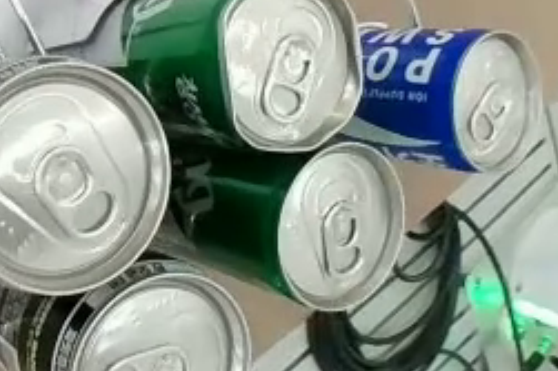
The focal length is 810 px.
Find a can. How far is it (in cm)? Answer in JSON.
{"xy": [452, 101], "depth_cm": 25.3}
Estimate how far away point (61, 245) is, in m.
0.180
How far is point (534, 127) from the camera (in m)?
0.281
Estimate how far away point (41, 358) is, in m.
0.200
